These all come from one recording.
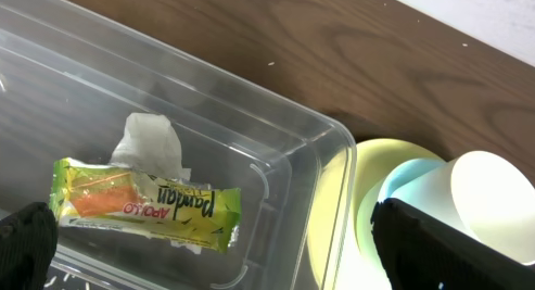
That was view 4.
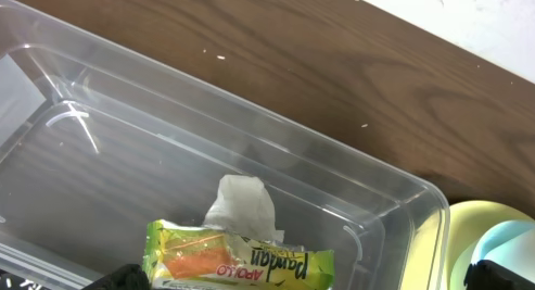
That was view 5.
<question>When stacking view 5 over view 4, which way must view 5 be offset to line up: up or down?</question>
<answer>Up</answer>
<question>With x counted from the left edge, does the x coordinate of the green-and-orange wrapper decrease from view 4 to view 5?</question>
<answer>No</answer>
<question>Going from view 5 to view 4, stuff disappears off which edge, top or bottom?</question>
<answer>Top</answer>
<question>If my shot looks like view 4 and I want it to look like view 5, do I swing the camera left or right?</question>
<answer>Left</answer>
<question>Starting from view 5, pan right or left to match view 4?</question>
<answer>Right</answer>
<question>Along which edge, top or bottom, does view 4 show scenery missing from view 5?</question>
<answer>Bottom</answer>
